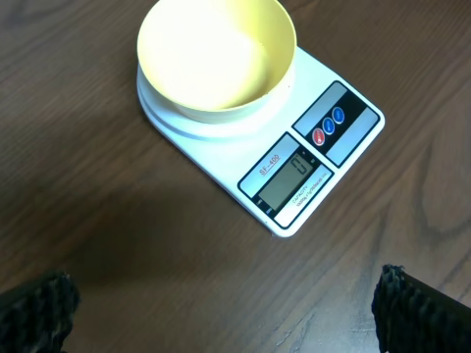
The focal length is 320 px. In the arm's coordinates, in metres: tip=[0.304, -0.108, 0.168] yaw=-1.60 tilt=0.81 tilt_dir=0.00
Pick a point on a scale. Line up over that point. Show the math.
Scale: pixel (279, 155)
Going straight down, the gripper lands at: (231, 293)
Gap right in the picture ≈ 0.041 m
Gap up in the picture ≈ 0.111 m
Picture right, in the arm's axes = (cos(yaw), sin(yaw)) = (cos(-1.60), sin(-1.60)) = (-0.029, -1.000)
Picture up, in the arm's axes = (-sin(yaw), cos(yaw)) = (1.000, -0.029)
Move = gap right × picture right + gap up × picture up = 0.041 × (-0.029, -1.000) + 0.111 × (1.000, -0.029) = (0.110, -0.044) m
Target = tip + move = (0.304, -0.108) + (0.110, -0.044) = (0.414, -0.152) m
Length of the move = √(0.110² + (-0.044)²) = 0.118 m
Lined up to begin with (within 0.02 m)? 0.118 ≥ 0.02, so no
